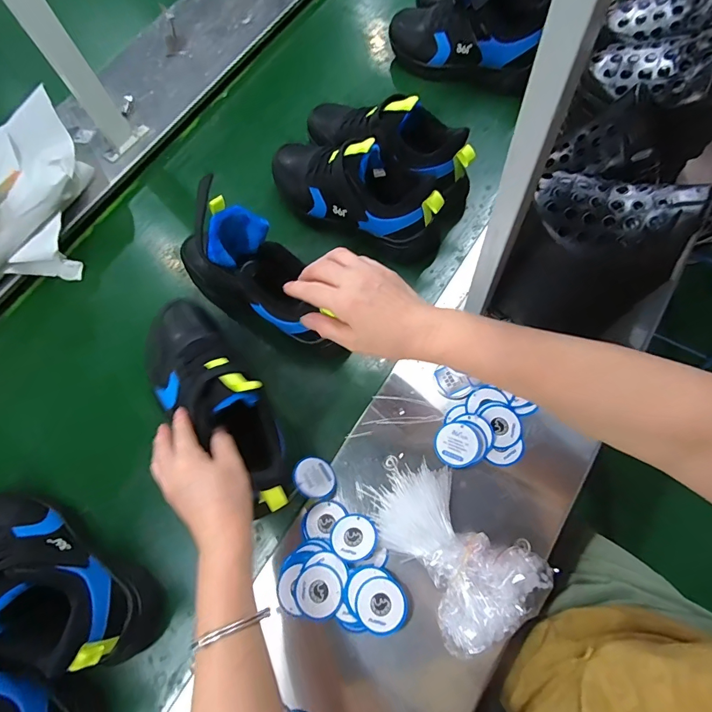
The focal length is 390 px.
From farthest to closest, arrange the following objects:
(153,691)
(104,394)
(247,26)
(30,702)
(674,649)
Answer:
(247,26) > (104,394) > (153,691) > (30,702) > (674,649)

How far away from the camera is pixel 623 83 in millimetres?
411

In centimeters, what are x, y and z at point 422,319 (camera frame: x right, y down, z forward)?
(5.5, -2.9, 32.5)

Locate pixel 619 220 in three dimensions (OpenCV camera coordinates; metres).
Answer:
(0.234, -0.119, 0.357)

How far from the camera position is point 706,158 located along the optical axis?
2.057ft

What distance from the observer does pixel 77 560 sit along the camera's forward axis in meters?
0.408

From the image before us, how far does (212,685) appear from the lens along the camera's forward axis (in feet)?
0.915

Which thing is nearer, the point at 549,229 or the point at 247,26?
the point at 549,229

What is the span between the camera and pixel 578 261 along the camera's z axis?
39.4 cm

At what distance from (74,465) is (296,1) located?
0.942 meters

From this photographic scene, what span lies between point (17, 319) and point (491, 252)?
2.258 ft

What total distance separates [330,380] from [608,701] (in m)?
0.382

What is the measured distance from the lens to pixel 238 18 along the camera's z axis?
31.49 inches

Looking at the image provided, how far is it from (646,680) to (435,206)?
476 mm

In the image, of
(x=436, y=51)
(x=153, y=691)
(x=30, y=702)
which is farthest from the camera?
(x=436, y=51)

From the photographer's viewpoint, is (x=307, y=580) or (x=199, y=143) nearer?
(x=307, y=580)

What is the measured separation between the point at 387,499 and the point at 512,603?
0.466ft

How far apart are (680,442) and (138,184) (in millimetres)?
809

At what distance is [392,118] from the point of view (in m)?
0.529

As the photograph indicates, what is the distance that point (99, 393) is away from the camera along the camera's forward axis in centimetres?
55.1

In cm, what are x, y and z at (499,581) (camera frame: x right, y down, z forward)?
(13.1, 20.7, 35.6)

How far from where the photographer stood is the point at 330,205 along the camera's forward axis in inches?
22.29

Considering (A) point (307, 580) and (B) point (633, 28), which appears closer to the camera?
(A) point (307, 580)
